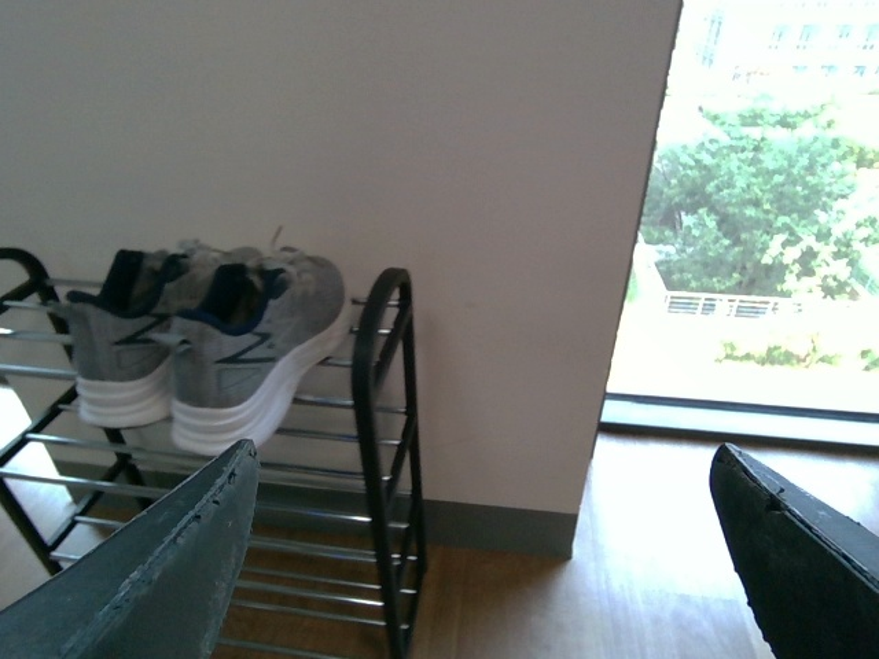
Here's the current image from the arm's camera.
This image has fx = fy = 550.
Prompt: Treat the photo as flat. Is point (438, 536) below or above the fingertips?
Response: below

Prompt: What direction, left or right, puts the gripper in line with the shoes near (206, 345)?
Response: left

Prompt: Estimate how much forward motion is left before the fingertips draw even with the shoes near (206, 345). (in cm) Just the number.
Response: 23.9

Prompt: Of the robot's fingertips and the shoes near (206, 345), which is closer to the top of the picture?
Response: the shoes near (206, 345)

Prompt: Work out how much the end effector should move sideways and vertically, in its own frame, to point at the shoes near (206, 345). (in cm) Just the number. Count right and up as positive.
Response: [-16.6, -12.0]

